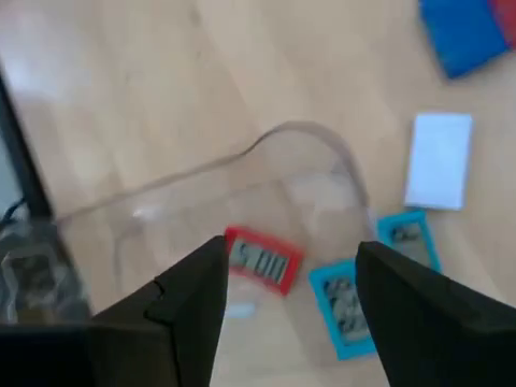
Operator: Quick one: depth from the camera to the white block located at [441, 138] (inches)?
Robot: 9 inches
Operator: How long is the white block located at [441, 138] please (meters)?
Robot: 0.06 meters
